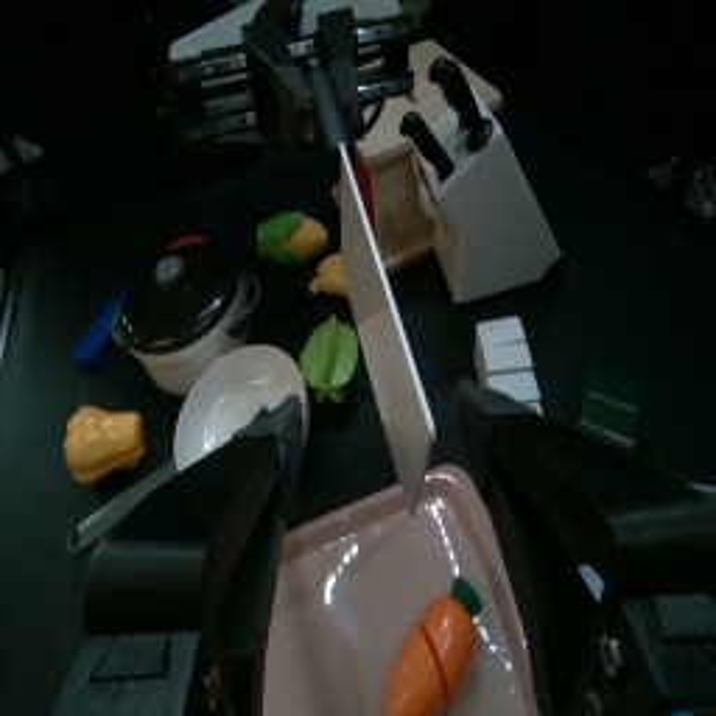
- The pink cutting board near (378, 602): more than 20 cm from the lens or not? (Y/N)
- Y
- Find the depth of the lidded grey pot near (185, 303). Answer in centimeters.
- Maybe 39.4 cm.
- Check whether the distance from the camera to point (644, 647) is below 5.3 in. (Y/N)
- Y
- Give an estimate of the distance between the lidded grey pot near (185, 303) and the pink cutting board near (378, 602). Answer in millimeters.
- It comes to 252 mm.
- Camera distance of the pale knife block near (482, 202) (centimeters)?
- About 37.8 cm from the camera.
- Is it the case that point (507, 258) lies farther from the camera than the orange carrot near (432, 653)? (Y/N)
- Y
